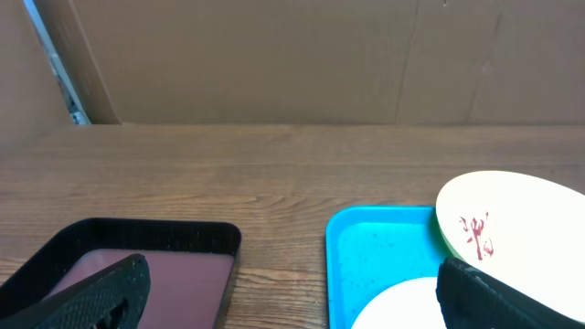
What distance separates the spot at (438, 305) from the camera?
The depth is 25.4 cm.
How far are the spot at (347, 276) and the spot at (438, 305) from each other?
Best guess: 8.1 cm.
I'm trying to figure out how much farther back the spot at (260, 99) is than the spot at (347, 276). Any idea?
The gap is 31.3 cm.
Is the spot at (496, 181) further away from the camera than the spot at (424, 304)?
yes
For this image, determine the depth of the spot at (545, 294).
Roughly 26.1 cm.
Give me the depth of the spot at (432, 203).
Looks like 38.5 cm.
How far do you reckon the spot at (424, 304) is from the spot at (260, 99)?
I'd say 46.5 cm.
